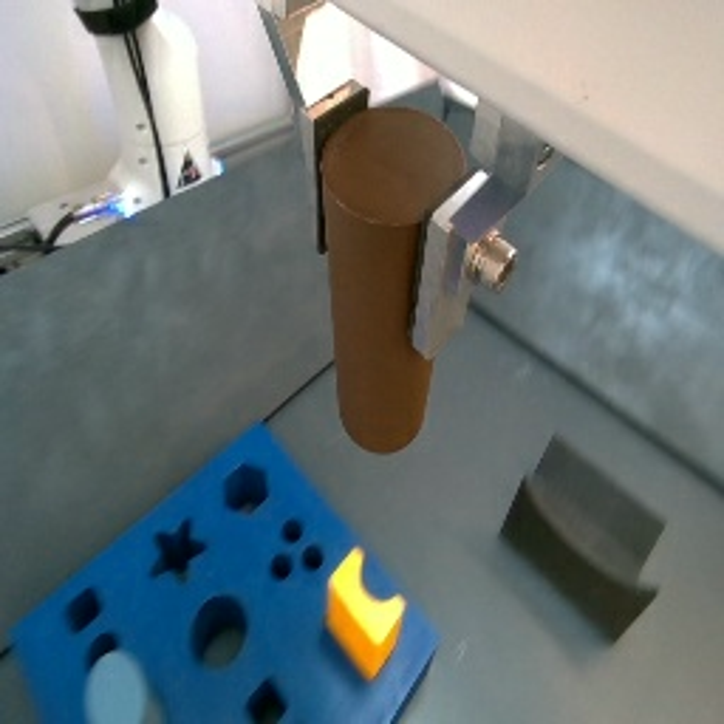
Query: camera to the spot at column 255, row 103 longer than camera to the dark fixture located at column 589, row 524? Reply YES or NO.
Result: YES
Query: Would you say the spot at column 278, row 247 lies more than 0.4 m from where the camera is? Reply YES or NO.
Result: YES
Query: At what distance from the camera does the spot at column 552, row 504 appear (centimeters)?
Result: 46.9 cm
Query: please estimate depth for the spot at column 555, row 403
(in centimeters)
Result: 56.4 cm
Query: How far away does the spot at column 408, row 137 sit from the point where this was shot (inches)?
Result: 5.0 in
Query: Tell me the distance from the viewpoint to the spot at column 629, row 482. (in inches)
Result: 19.8 in
